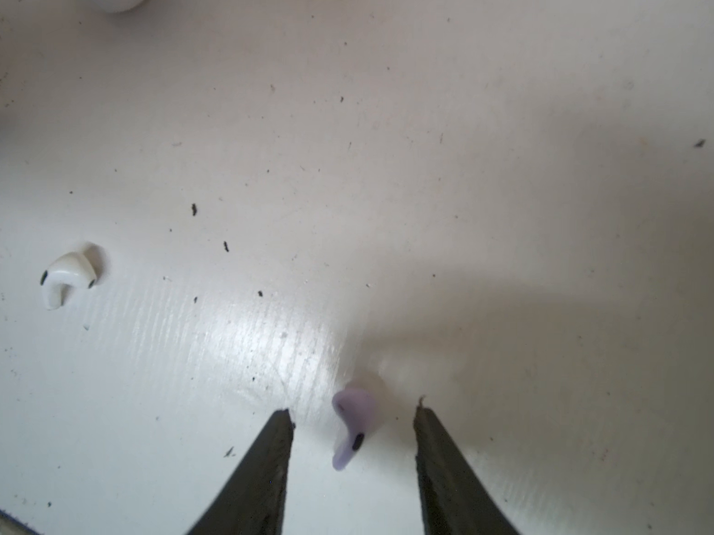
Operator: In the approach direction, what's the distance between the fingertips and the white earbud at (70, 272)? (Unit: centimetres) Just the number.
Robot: 5.3
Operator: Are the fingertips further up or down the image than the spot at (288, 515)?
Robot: up
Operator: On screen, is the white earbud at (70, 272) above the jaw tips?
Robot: yes
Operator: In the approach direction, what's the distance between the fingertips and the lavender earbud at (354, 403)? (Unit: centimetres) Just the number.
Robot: 1.6
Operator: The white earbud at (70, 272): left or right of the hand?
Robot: left
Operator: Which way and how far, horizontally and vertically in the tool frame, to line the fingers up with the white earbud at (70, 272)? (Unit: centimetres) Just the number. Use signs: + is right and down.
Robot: [-11.9, -2.1]
